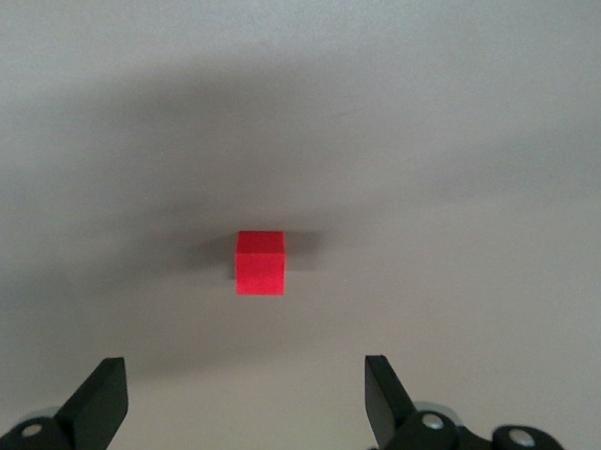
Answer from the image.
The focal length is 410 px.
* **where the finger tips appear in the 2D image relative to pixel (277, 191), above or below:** below
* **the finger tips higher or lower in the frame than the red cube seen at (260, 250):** lower
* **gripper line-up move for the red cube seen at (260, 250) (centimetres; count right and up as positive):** [0, 2]
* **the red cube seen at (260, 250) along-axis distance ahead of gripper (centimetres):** 13
